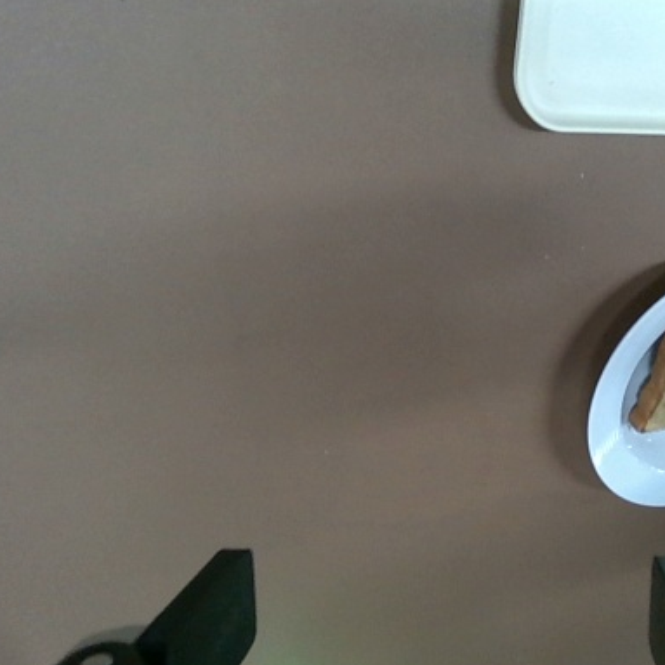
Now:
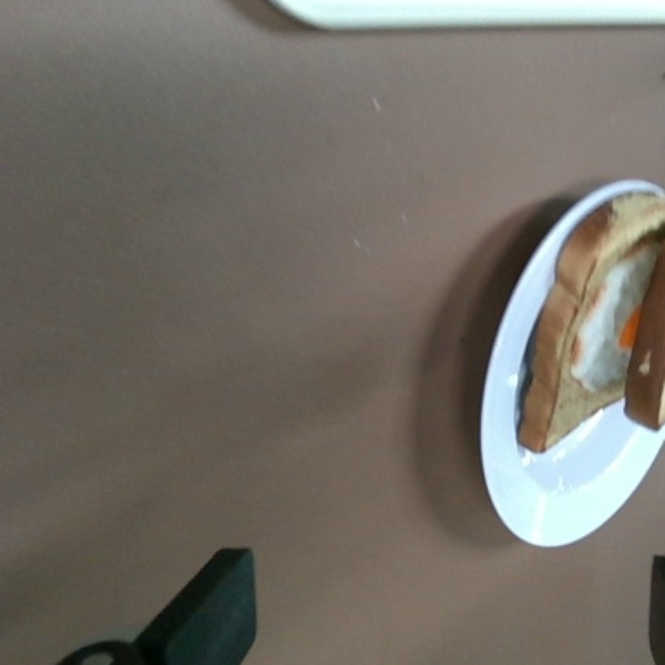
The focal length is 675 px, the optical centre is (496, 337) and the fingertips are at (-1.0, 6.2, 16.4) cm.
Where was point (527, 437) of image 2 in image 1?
[634, 418]
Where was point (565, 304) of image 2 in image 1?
out of view
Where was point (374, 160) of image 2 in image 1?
[571, 209]
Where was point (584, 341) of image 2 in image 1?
out of view
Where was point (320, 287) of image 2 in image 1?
[516, 277]
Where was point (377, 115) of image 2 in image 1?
[581, 183]
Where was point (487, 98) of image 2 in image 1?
out of view
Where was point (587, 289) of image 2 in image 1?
out of view
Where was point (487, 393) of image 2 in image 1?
[604, 374]
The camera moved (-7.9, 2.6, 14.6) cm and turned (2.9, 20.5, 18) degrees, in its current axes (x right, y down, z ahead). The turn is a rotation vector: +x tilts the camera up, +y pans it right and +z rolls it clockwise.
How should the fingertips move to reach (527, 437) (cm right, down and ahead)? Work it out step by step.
Match in image 1: (634, 418)
Lens distortion: small
With the camera's turn undone = (634, 418) rotated by (-2.9, -20.5, -18) degrees = (417, 443)
Shift in x = 417 − 527 = -110 px
Pixels from centre = 417 − 496 = -79 px
Depth = (focal length × move right − pixels from centre × move ahead) ÷ shift = (675 × (-7.9) − (-79) × 14.6) ÷ (-110) = (-5332.5 − (-1153.4)) ÷ (-110) = -4179.1 ÷ (-110) = 38.0 cm
Right of the camera = (x − centre x) × depth ÷ focal length = (527 − 496) × 38.0 ÷ 675 = 1.7 cm
Down from the camera = (y − centre y) × depth ÷ focal length = (437 − 337) × 38.0 ÷ 675 = 5.6 cm
From the fingertips = (right, down, depth) − fingertips = (1.7, 5.6, 38.0) − (-1.0, 6.2, 16.4) = (2.7, -0.6, 21.6) cm
Between the fingers? no
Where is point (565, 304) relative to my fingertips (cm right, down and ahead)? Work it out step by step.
Match in image 1: out of view, so can't triangulate
Estimated depth ≈ 34.0 cm
Right of the camera = (x − centre x) × depth ÷ focal length = (565 − 496) × 34.0 ÷ 675 = 3.5 cm
Down from the camera = (y − centre y) × depth ÷ focal length = (304 − 337) × 34.0 ÷ 675 = -1.7 cm
From the fingertips = (right, down, depth) − fingertips = (3.5, -1.7, 34.0) − (-1.0, 6.2, 16.4) = (4.5, -7.9, 17.6) cm
Between the fingers? no
